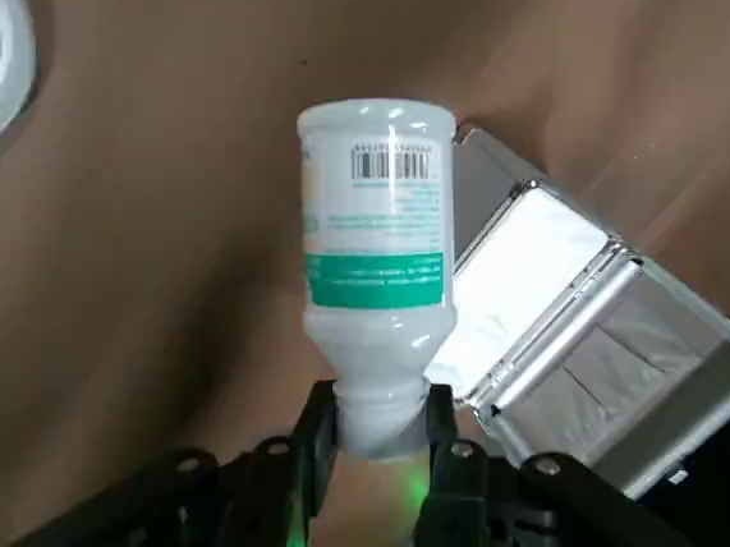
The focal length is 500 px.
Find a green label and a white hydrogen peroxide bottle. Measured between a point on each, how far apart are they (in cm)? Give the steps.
Green label: at (345, 281), depth ≈ 12.6 cm
White hydrogen peroxide bottle: at (376, 156), depth ≈ 12.4 cm
Difference across the image ≈ 3.2 cm
Depth difference = 12.6 - 12.4 = 0.2 cm
Straight-line distance = √(difference across the image² + depth difference²) = √(3.2² + 0.2²) = 3.2 cm
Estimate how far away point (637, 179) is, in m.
0.63
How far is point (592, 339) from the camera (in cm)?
51.7
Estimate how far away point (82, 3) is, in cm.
30.2
